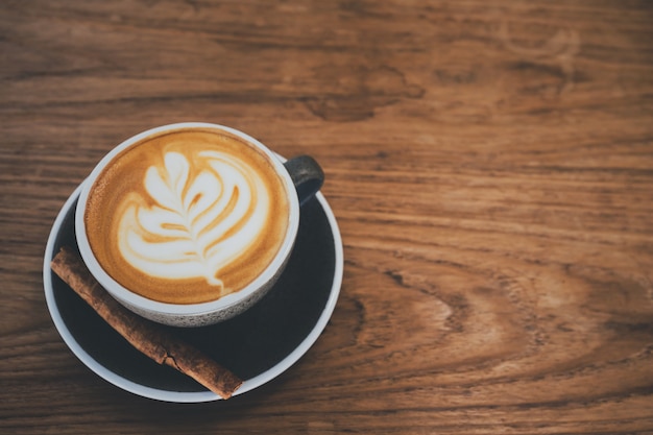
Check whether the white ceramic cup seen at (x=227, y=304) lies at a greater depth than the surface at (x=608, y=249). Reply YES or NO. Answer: NO
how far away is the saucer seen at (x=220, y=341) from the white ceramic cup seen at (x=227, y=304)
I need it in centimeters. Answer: That's roughly 4.0 centimeters.
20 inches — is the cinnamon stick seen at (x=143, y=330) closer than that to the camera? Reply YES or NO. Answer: YES
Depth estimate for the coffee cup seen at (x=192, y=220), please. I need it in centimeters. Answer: The camera is 38.6 centimeters from the coffee cup seen at (x=192, y=220).
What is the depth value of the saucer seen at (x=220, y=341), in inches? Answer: The camera is 15.6 inches from the saucer seen at (x=220, y=341).
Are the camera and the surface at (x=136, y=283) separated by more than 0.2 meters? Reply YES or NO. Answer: YES
